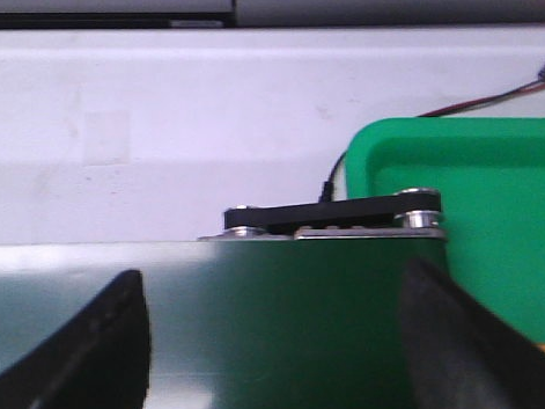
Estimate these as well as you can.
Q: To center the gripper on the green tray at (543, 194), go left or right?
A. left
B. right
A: B. right
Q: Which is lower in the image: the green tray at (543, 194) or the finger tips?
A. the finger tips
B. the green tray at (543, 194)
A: A. the finger tips
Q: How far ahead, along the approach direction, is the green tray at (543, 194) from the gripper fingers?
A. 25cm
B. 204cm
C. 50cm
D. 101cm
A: A. 25cm
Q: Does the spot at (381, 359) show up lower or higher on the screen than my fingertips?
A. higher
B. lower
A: B. lower
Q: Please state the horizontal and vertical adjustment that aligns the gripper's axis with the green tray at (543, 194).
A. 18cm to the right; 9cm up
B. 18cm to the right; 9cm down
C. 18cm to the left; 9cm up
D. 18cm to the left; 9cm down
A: B. 18cm to the right; 9cm down
